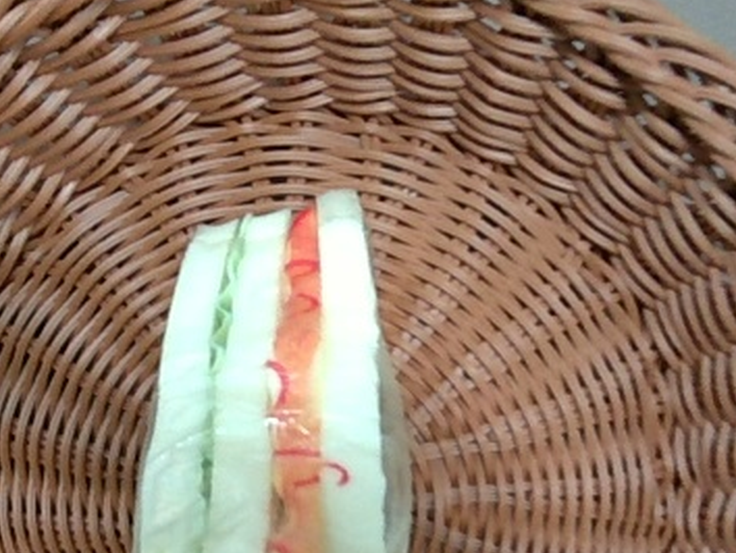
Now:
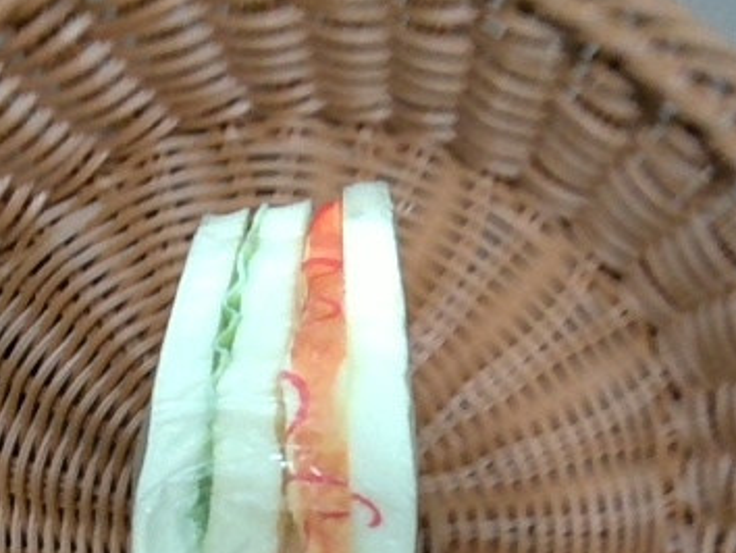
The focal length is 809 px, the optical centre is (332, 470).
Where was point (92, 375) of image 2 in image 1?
[117, 352]
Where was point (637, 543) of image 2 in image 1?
[628, 507]
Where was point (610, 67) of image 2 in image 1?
[596, 61]
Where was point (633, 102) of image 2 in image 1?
[617, 93]
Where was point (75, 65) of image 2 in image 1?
[104, 63]
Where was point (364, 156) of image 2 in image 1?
[371, 147]
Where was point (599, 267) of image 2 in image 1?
[590, 248]
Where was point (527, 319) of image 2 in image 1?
[523, 296]
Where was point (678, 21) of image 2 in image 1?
[656, 19]
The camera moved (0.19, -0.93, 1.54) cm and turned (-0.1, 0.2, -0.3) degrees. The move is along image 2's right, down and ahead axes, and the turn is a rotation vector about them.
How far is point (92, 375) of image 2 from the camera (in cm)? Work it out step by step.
In image 1: (117, 352)
Lens distortion: small
With the camera's turn undone = (117, 352) rotated by (0.1, -0.2, 0.3) degrees = (115, 349)
Shift in y = 349 - 375 = -26 px
Pixels from centre = 349 - 470 = -121 px
Depth = (focal length * move down - pixels from centre * move ahead) / shift = (809 * (-0.93) - (-121) * 1.54) / (-26) = (-752.37 - (-186.34)) / (-26) = -566.03 / (-26) = 21.8 cm
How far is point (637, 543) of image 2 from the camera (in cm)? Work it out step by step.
In image 1: (628, 507)
Lens distortion: small
With the camera's turn undone = (628, 507) rotated by (0.1, -0.2, 0.3) degrees = (625, 507)
Shift in y = 507 - 543 = -36 px
Pixels from centre = 507 - 470 = 37 px
Depth = (focal length * move down - pixels from centre * move ahead) / shift = (809 * (-0.93) - 37 * 1.54) / (-36) = (-752.37 - 56.98) / (-36) = -809.35 / (-36) = 22.5 cm
